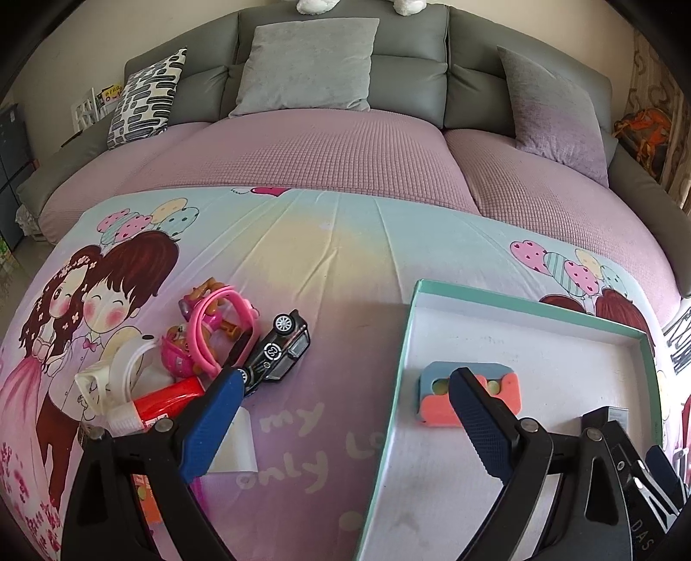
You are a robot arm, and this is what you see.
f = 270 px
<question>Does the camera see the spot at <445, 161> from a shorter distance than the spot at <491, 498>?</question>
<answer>No</answer>
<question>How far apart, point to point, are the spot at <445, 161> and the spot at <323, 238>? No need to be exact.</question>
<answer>334 millimeters</answer>
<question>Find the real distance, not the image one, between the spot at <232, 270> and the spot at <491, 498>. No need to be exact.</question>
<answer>271 millimeters</answer>
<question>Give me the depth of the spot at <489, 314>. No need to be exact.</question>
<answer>187 millimeters</answer>
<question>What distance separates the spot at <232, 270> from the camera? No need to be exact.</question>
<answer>225 millimeters</answer>
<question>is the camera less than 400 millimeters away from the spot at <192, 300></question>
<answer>Yes</answer>
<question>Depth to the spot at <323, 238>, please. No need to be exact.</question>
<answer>250 millimeters</answer>
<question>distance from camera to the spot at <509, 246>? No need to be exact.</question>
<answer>255 millimeters</answer>
